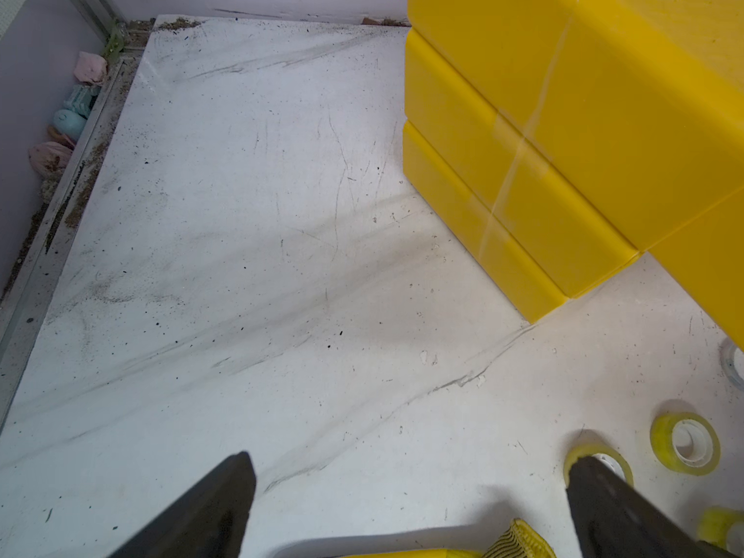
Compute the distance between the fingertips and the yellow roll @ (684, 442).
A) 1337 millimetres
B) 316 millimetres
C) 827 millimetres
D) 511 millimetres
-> B) 316 millimetres
